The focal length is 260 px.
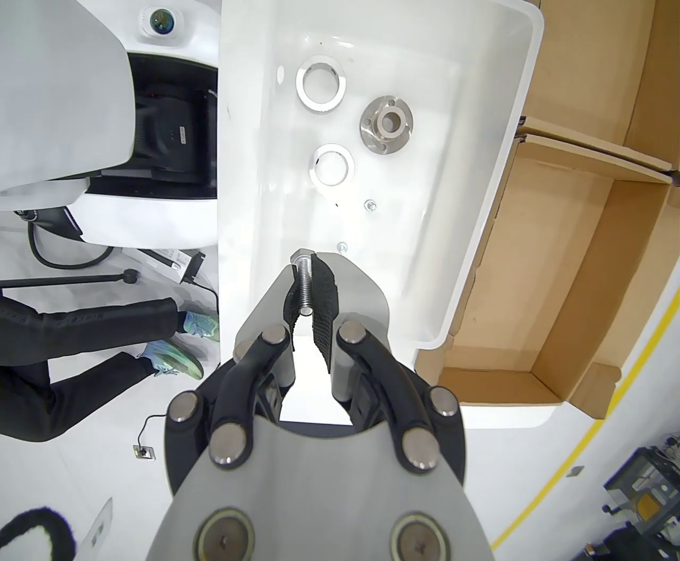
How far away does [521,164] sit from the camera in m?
0.284

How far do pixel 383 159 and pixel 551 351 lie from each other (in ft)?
1.268

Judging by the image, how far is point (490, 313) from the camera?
0.354 meters

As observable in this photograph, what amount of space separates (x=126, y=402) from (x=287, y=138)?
5.408 ft

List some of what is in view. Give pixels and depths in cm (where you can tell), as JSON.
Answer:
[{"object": "tray", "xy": [509, 106], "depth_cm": 19.6}, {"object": "threaded metal bolt", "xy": [303, 295]}]

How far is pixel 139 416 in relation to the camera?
1333 mm

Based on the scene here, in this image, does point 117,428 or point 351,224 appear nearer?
point 351,224

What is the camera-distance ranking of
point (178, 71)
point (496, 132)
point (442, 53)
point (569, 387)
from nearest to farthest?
point (496, 132) → point (442, 53) → point (569, 387) → point (178, 71)

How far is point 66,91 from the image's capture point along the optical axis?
200 millimetres

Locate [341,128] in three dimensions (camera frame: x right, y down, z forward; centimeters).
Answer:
(1.7, -15.4, 27.0)

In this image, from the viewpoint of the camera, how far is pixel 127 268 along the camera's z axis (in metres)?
1.040

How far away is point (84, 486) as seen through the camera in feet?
5.268

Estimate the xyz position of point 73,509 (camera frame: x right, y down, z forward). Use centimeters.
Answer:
(-189.7, 180.1, 171.7)

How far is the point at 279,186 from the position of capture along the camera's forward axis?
0.290 metres

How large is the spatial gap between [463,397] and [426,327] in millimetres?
140

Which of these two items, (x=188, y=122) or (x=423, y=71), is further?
(x=188, y=122)

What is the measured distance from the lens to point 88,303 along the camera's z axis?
1.100 meters

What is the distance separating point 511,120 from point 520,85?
29mm
